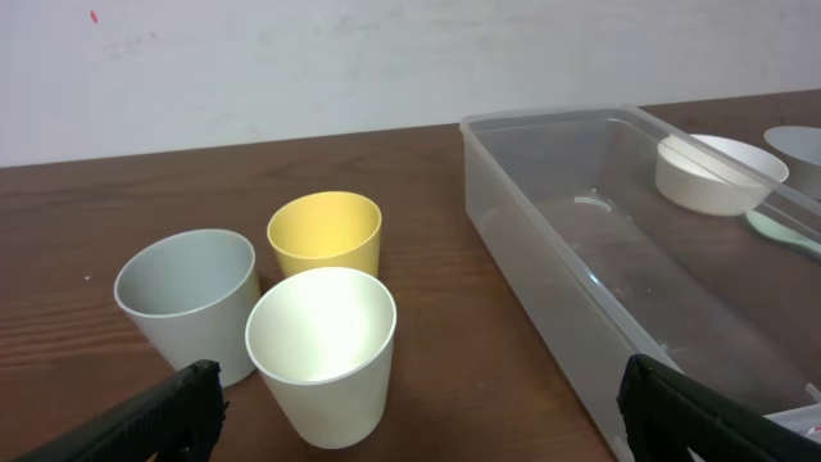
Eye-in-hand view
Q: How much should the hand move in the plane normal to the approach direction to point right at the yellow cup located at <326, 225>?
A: left: 6.6 cm, down: 6.2 cm
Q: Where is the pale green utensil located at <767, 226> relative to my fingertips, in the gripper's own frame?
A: right: 23.8 cm, down: 4.6 cm, forward: 17.9 cm
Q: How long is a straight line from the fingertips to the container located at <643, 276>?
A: approximately 32.7 cm
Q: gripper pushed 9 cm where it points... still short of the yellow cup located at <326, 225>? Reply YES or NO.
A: YES
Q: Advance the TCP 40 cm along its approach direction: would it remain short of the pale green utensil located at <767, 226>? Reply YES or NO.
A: NO
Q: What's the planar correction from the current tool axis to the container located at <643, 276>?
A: right: 19.7 cm, down: 11.8 cm
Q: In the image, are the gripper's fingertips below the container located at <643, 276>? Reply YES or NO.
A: YES
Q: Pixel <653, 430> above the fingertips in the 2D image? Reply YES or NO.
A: NO
